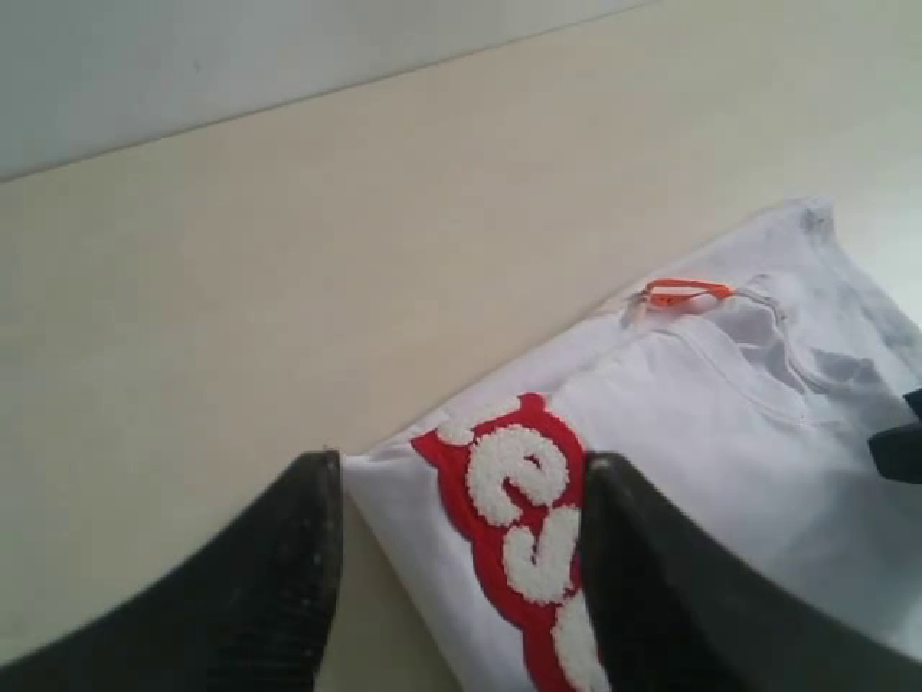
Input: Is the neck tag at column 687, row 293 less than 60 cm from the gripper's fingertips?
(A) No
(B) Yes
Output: (B)
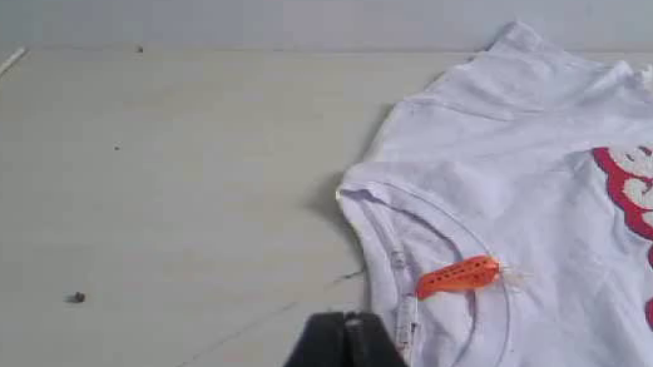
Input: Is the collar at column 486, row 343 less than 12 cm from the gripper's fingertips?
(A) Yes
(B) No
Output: (B)
